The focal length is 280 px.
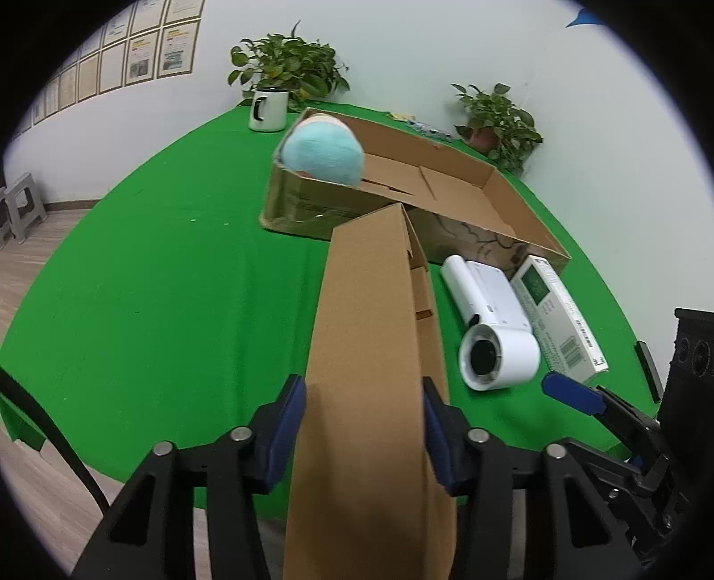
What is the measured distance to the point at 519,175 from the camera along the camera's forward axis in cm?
98.5

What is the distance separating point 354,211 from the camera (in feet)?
0.889

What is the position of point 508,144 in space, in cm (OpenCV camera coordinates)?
(63.4, -68.8, 88.5)

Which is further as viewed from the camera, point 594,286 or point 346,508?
point 594,286

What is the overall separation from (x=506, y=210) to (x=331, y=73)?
904mm

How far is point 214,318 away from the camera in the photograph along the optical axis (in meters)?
0.203

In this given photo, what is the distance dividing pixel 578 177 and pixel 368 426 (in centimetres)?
111.2

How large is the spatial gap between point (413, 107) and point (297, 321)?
129.2cm

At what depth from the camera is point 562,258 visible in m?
0.331

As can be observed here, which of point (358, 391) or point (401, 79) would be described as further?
point (401, 79)

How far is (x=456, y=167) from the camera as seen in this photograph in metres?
0.552

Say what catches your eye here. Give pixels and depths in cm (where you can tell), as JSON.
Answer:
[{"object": "green table", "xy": [156, 277], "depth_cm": 21.0}, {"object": "big open carton", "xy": [446, 188], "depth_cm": 51.3}, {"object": "long narrow brown cardboard box", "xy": [370, 357], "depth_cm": 11.5}, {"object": "grey stool", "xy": [22, 205]}, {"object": "plush toy", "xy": [323, 151], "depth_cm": 24.5}, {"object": "white mug", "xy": [267, 109], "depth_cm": 47.5}]

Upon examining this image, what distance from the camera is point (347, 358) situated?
0.395ft

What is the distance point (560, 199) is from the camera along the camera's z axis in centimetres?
77.7

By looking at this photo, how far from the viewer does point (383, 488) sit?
0.080 m

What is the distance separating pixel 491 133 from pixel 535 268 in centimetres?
99.8

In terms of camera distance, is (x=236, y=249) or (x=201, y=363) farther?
(x=236, y=249)

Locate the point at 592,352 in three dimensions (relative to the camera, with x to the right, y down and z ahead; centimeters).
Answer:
(25.9, 5.0, 21.9)
